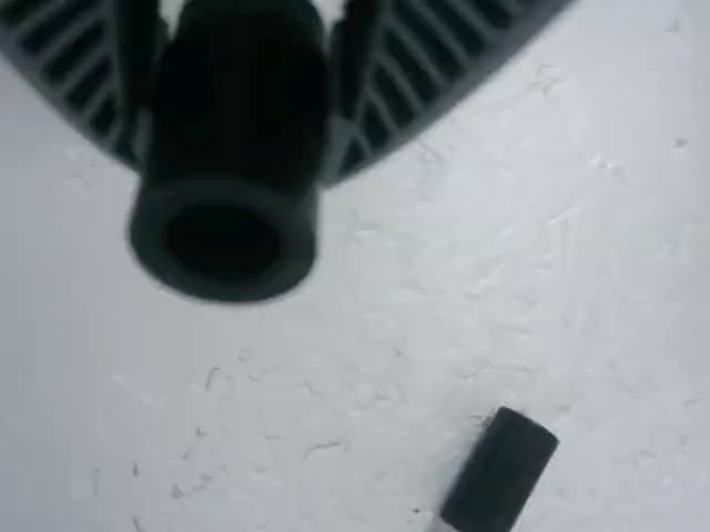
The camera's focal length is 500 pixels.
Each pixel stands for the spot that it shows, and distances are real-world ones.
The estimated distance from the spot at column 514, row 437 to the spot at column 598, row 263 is 9.1 cm.
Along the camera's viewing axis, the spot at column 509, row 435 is 24.1 cm out.
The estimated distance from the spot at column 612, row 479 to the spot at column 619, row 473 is 0.4 cm.
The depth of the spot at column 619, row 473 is 23.5 cm.
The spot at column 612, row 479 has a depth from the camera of 23.6 cm.
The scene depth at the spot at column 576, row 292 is 23.8 cm.
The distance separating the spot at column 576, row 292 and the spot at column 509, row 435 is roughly 7.5 cm.
